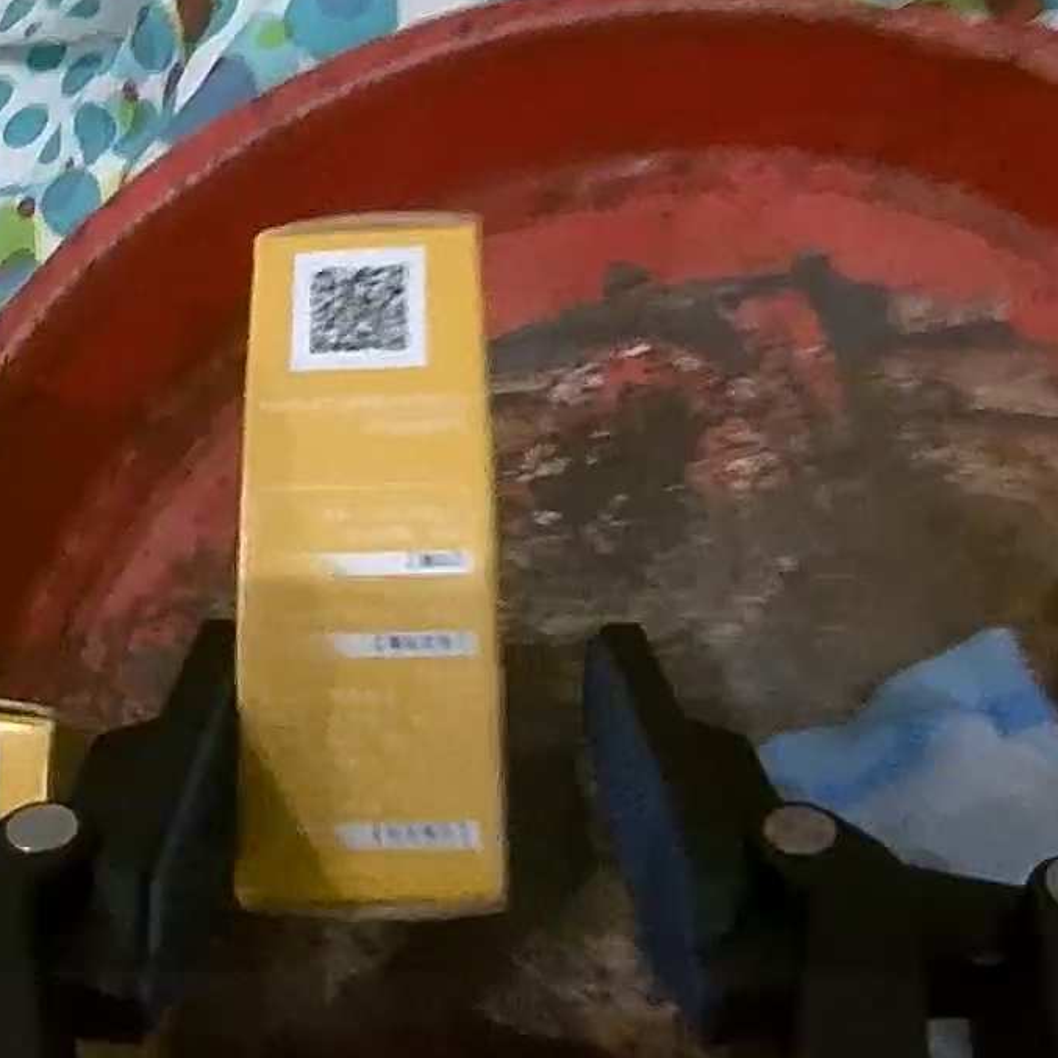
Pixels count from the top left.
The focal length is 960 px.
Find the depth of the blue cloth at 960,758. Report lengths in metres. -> Maybe 0.113 metres.
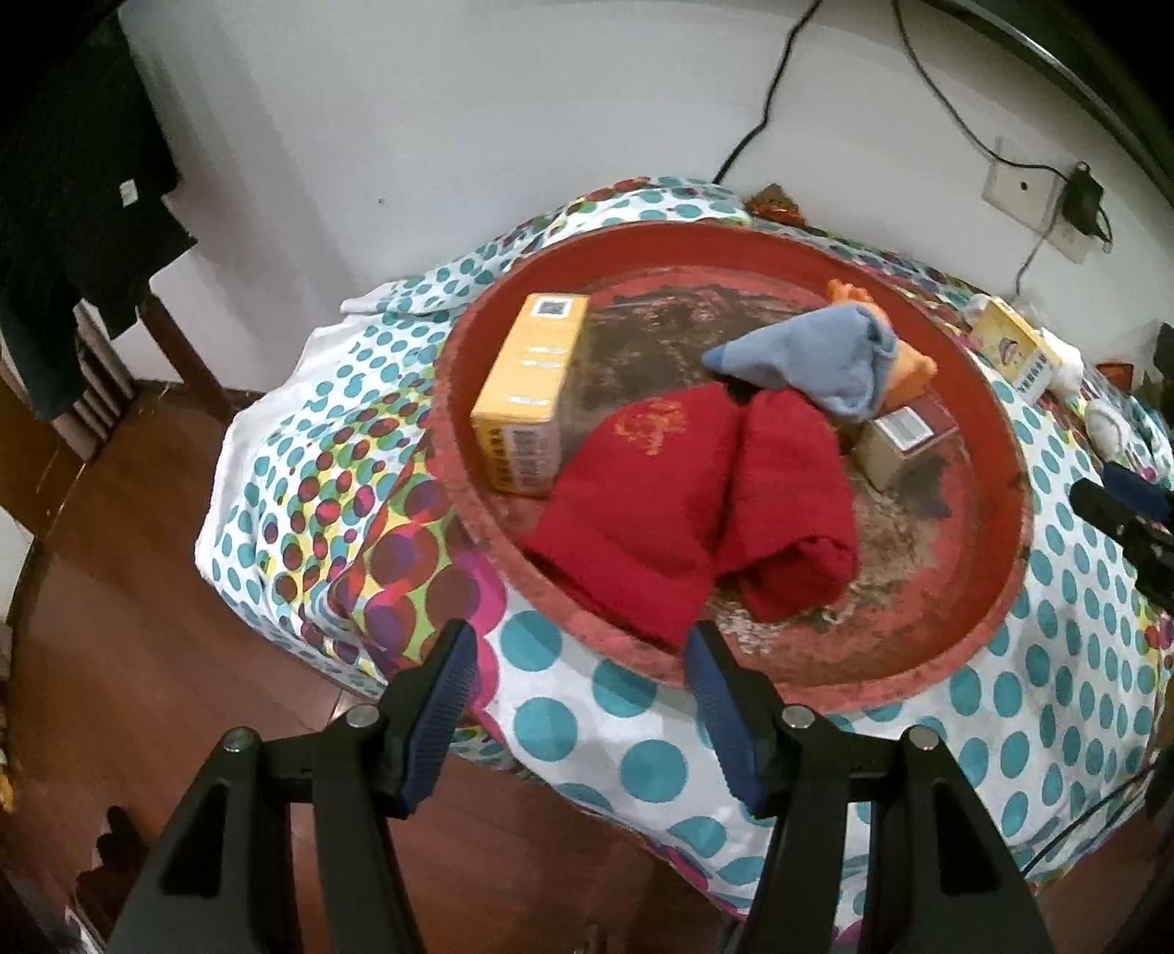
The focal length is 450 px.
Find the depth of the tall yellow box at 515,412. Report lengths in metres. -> Maybe 0.160 metres.
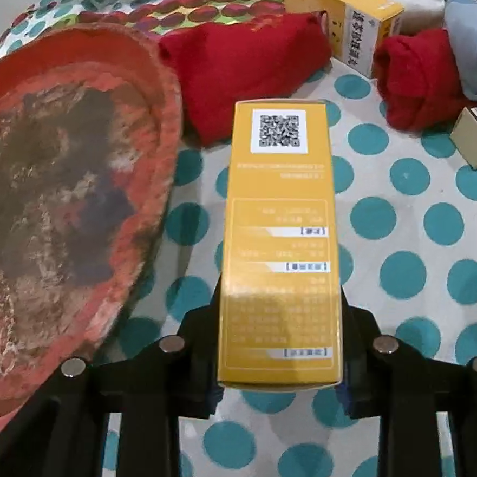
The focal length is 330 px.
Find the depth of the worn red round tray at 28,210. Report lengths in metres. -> Maybe 0.181 metres.
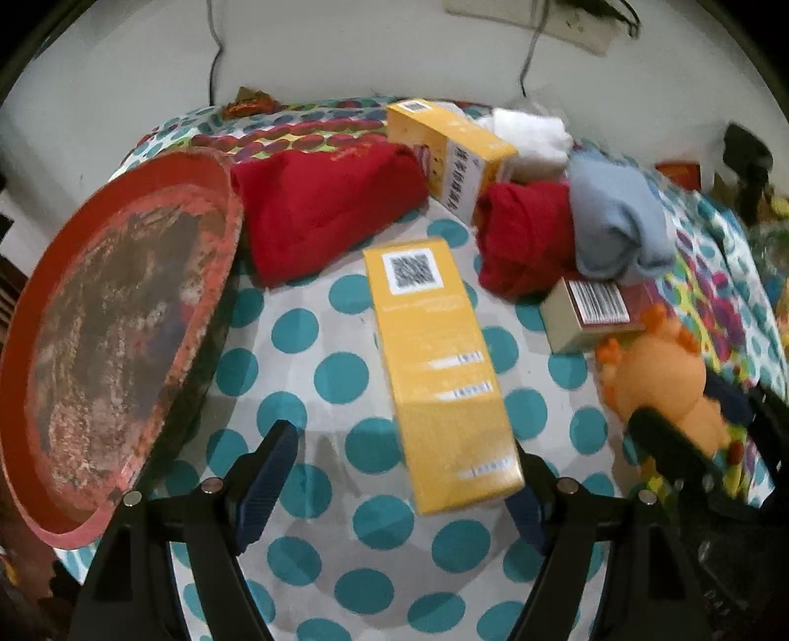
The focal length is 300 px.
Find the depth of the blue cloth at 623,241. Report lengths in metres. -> Maybe 0.087 metres.
